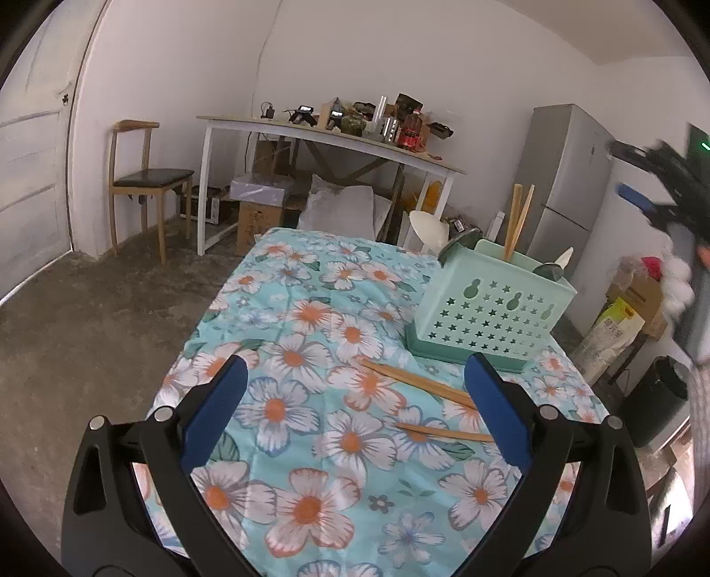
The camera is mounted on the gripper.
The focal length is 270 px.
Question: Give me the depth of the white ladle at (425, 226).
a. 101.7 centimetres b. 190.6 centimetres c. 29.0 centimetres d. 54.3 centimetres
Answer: c

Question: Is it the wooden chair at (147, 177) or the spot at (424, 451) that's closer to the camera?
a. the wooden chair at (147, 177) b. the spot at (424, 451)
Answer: b

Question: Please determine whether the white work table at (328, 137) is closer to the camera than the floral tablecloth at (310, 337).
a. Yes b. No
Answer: b

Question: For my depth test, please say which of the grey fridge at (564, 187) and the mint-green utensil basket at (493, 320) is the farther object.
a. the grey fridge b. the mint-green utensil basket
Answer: a

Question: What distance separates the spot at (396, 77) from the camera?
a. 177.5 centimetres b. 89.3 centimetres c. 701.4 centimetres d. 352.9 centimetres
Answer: a

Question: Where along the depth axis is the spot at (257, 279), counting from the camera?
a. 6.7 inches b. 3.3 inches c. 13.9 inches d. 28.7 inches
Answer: c

